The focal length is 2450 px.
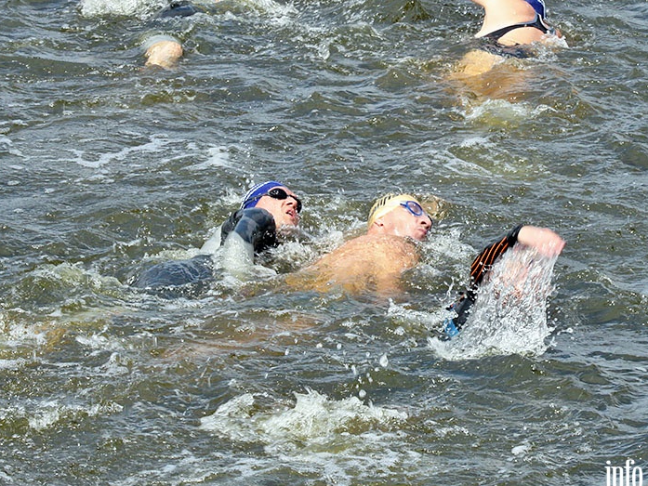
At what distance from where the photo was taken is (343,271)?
1734cm

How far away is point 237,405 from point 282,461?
1.18 m

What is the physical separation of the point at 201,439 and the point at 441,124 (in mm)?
9853

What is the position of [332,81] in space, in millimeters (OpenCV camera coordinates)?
(84, -1633, 24729)

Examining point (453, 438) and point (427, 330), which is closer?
point (453, 438)

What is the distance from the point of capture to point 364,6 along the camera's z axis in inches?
1106

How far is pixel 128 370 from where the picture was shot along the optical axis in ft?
48.0

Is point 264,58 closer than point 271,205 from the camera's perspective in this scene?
No

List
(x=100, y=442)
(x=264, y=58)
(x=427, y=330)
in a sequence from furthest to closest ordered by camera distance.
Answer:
(x=264, y=58) → (x=427, y=330) → (x=100, y=442)

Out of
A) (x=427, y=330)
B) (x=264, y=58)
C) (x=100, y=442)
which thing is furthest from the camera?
(x=264, y=58)

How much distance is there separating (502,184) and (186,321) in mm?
5142

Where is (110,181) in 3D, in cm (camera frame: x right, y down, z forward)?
(-179, -51, 2052)

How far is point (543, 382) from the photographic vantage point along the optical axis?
47.3 feet

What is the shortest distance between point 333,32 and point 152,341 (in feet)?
38.9

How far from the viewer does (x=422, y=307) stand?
16.7 metres

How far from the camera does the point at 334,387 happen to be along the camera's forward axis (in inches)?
565

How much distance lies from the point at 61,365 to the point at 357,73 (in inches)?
427

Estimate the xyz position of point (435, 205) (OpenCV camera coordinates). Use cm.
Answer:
(90, -30, 1968)

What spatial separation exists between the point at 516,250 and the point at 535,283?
0.64m

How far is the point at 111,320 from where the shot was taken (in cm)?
1582

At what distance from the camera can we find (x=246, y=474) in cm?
1253

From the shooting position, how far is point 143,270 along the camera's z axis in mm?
17553
